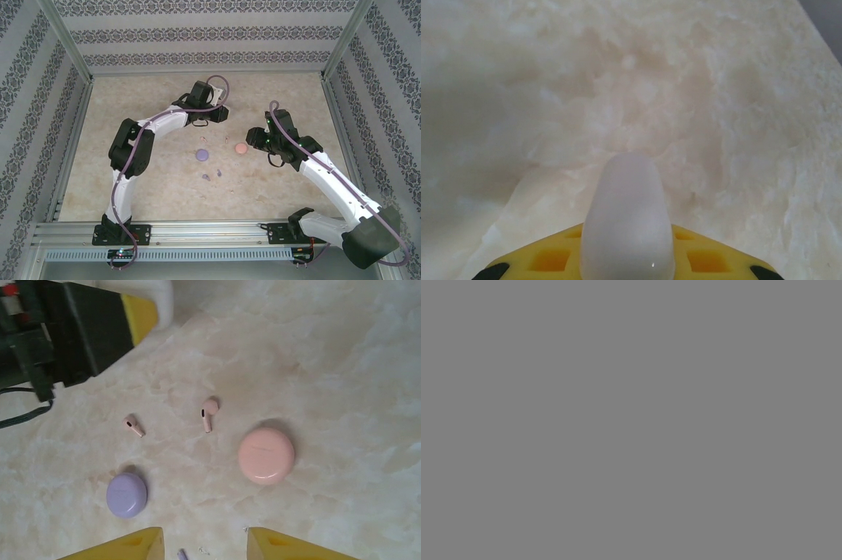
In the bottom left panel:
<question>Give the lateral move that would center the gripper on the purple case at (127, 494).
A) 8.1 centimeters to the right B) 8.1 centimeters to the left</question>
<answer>B) 8.1 centimeters to the left</answer>
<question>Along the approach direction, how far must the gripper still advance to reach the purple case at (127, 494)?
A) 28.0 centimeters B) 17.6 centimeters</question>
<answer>B) 17.6 centimeters</answer>
